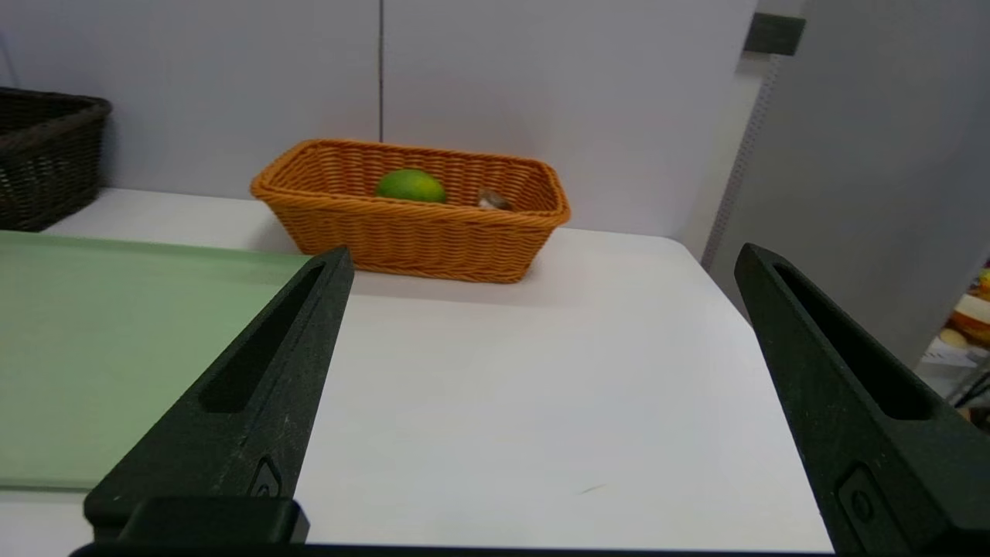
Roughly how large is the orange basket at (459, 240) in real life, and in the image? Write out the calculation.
Real size: about 26.2 cm
Edges: (253, 195), (558, 225)
Size in the image = sqrt((558 - 253)^2 + (225 - 195)^2) = 306 px
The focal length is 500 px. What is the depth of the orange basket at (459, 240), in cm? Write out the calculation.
Depth = focal length * real size / size in the image = 500 * 26.2 / 306 = 42.8 cm
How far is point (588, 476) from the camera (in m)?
0.308
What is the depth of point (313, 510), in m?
0.266
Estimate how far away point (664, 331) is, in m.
0.464
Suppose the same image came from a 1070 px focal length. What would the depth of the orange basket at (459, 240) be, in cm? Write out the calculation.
Depth = focal length * real size / size in the image = 1070 * 26.2 / 306 = 91.6 cm
